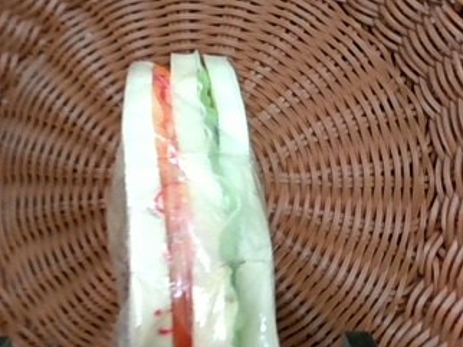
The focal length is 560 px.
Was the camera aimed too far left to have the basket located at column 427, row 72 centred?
yes

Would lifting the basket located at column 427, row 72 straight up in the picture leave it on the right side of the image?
yes

